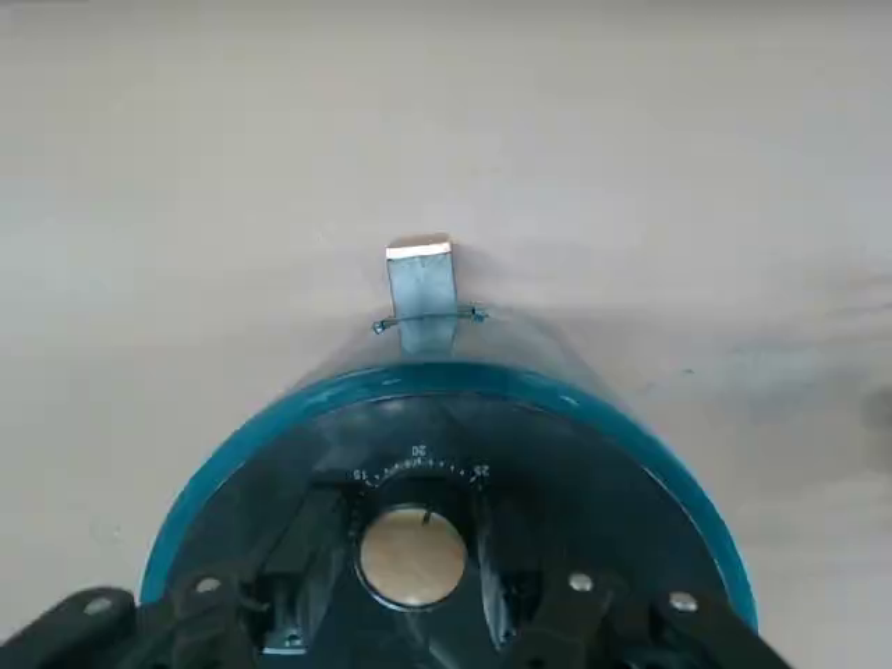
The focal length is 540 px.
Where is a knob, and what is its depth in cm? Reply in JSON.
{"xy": [414, 559], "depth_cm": 15.0}
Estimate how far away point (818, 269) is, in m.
0.41
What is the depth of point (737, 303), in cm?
41.7
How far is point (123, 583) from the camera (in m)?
0.47
